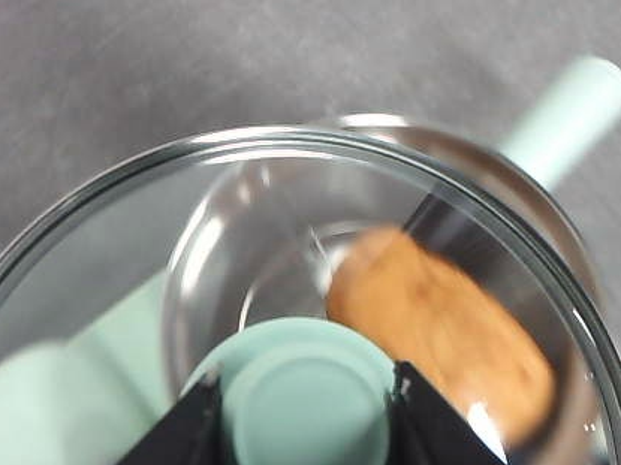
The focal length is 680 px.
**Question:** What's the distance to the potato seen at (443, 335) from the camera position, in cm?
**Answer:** 17.7 centimeters.

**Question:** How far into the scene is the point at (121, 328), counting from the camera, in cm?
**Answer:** 30.9 centimeters.

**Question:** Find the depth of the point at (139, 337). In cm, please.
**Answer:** 30.7 centimeters.

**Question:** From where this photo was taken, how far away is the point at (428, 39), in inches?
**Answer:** 17.5 inches.

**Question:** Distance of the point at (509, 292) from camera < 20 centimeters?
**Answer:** Yep.

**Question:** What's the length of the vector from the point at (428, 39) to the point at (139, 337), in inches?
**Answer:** 10.7 inches.

